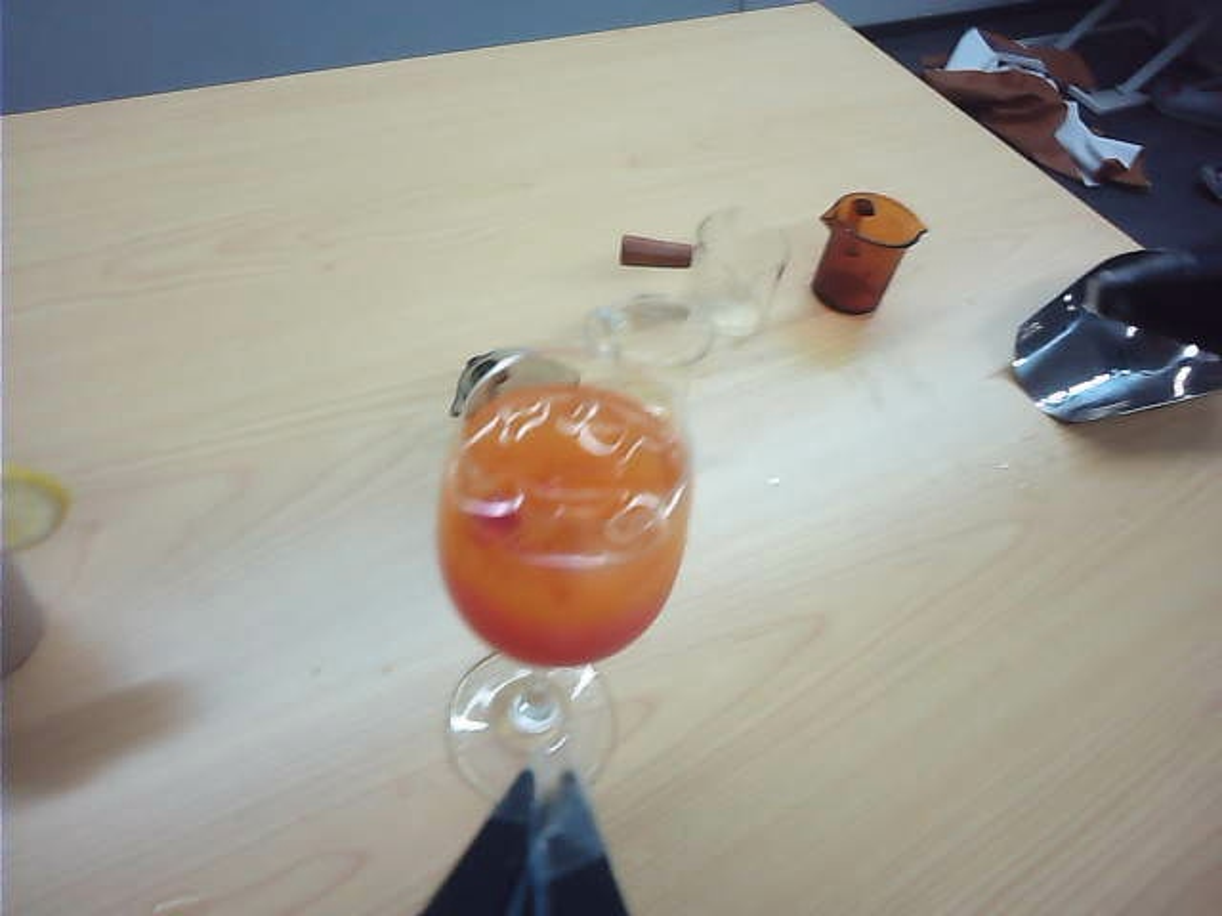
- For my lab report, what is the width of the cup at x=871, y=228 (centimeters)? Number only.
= 4.9
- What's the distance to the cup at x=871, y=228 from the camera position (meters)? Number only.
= 0.585
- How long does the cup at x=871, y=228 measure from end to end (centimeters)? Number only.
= 8.2
